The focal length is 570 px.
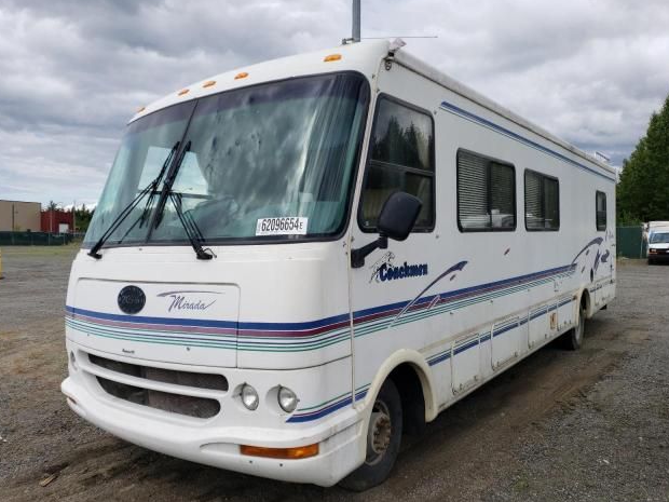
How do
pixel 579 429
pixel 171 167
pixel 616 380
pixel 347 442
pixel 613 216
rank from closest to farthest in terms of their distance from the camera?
pixel 347 442, pixel 171 167, pixel 579 429, pixel 616 380, pixel 613 216

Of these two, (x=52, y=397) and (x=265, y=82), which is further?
(x=52, y=397)

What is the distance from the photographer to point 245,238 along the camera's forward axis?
10.7 ft

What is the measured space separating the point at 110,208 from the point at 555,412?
430 cm

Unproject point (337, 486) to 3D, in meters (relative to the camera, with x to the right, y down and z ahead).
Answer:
(0.02, 1.55, 3.77)

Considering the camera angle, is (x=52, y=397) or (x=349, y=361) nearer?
(x=349, y=361)

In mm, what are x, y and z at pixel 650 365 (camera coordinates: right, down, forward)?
(3941, 1428, 7151)

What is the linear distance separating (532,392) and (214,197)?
4.23 meters

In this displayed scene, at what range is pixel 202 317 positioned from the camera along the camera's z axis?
3.16 metres

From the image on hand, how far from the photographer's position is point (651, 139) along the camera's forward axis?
39.7m

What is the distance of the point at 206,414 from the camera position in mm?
3260

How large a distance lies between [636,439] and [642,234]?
2879 centimetres

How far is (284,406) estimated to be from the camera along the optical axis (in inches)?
117

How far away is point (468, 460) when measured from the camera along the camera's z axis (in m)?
4.30

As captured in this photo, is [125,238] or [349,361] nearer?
[349,361]

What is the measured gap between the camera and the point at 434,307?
4217mm

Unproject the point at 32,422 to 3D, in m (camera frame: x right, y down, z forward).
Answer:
(-2.70, 1.54, 5.16)

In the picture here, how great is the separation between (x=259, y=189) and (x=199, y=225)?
17.4 inches

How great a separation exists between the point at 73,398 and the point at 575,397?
4693 millimetres

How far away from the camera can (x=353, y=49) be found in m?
3.58

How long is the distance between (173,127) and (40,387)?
3780 mm

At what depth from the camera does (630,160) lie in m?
43.8

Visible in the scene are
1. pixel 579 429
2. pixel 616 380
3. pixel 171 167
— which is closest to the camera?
pixel 171 167
